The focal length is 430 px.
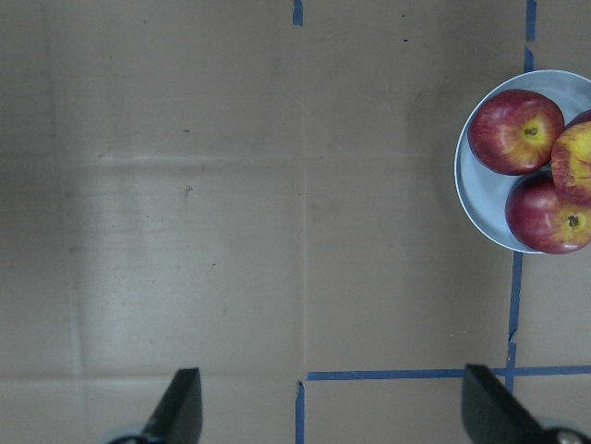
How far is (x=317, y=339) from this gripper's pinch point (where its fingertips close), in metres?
0.32

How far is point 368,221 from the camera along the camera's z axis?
0.46 meters

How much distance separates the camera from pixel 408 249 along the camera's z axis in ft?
1.51

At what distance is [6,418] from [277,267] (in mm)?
350

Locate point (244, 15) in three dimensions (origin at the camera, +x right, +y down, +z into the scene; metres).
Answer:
(-0.052, -0.206, 0.424)

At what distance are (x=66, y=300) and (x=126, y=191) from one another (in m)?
0.14

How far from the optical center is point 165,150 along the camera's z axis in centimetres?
44.1

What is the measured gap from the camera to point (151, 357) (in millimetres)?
472

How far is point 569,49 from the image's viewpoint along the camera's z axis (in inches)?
17.14

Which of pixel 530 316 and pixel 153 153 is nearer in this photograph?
pixel 153 153

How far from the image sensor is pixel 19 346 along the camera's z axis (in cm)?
46.6

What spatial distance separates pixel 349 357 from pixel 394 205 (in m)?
0.17

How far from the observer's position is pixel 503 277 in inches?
18.46

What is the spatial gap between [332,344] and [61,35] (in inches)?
16.68

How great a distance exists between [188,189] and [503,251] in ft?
1.13

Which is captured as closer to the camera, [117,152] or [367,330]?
[117,152]

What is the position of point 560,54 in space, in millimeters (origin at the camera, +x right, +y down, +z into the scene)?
(270, -173, 436)

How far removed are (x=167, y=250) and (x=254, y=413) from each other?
209 mm

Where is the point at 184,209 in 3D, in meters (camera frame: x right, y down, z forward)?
(-0.118, -0.015, 0.450)

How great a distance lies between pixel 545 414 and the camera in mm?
494

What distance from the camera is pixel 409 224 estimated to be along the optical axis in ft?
1.50

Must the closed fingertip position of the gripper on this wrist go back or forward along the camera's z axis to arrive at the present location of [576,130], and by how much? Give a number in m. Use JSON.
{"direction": "forward", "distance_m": 0.183}

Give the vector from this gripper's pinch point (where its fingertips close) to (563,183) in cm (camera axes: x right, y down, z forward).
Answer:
(21.0, -9.1, 19.5)

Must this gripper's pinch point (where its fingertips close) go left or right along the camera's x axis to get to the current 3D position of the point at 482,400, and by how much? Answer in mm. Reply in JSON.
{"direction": "right", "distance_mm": 44}

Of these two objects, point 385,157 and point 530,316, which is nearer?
point 385,157
